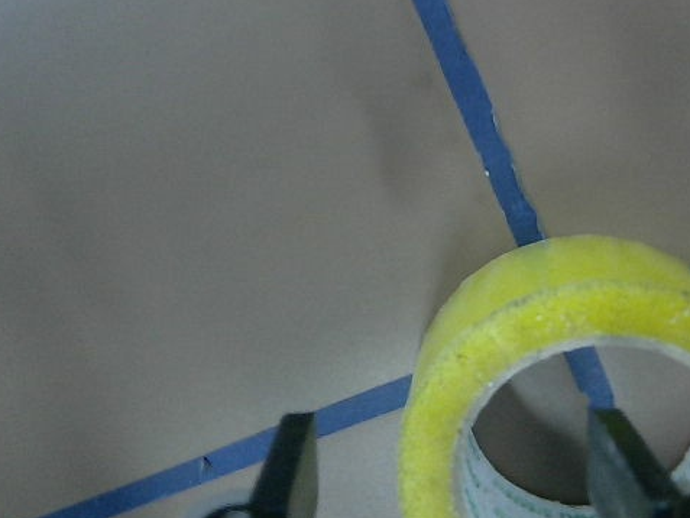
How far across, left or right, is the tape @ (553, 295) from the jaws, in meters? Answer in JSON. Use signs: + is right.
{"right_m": 0.026}

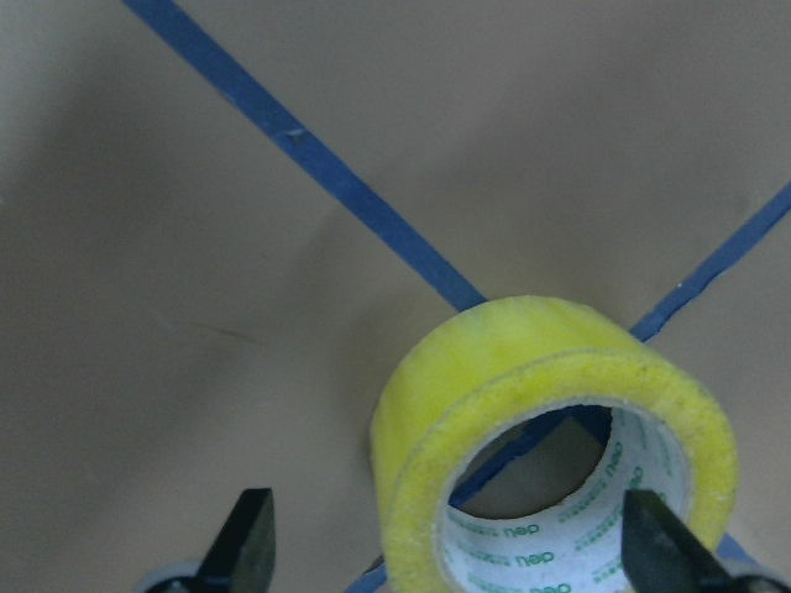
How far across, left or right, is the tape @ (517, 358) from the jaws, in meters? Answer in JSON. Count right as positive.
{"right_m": 0.022}

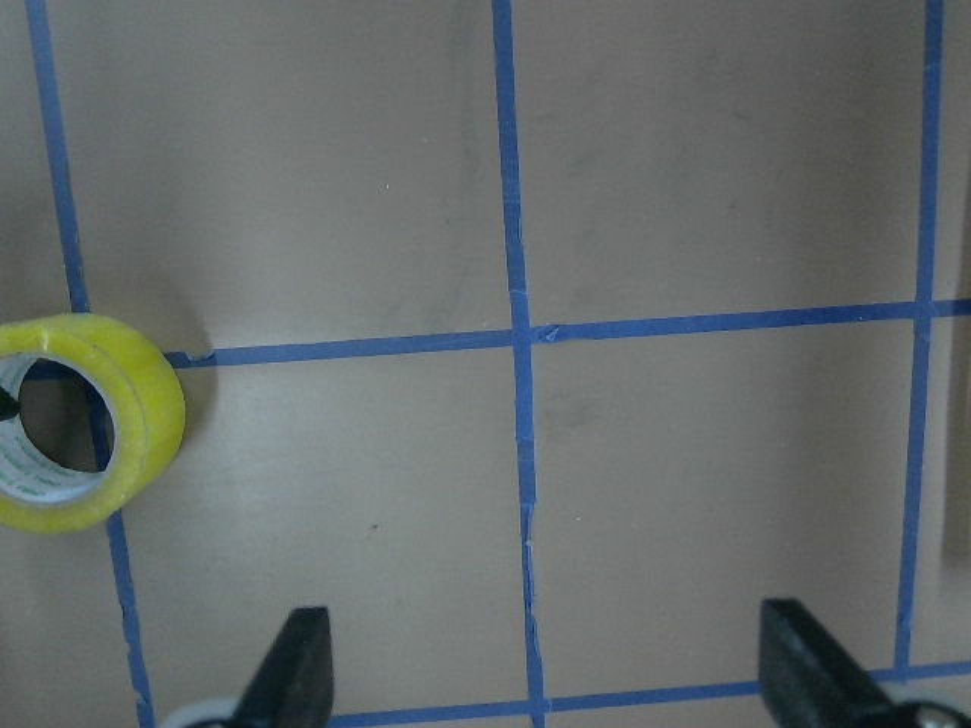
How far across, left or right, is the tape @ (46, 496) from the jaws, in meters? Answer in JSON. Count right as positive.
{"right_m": -0.249}

